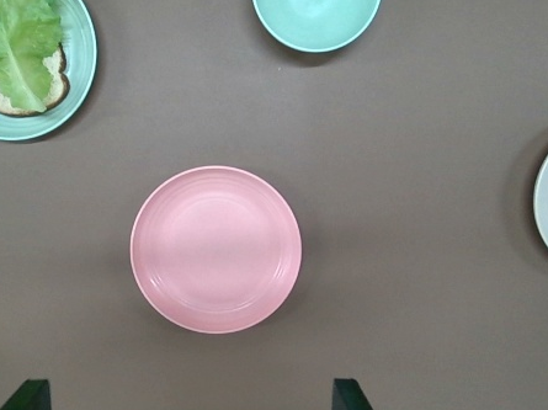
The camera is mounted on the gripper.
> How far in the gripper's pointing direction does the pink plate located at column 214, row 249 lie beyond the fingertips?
Something like 41.0 centimeters.
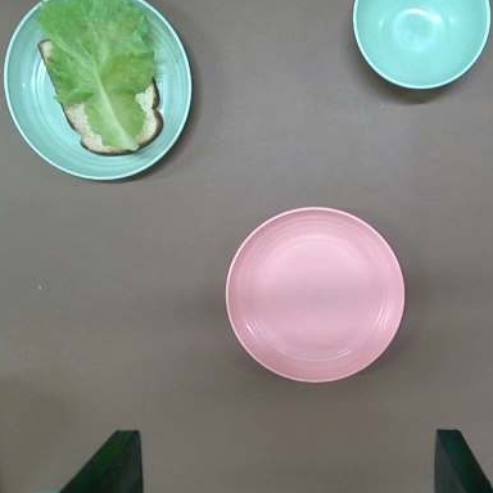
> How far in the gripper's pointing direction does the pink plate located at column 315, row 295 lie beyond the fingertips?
Something like 41.0 centimeters.
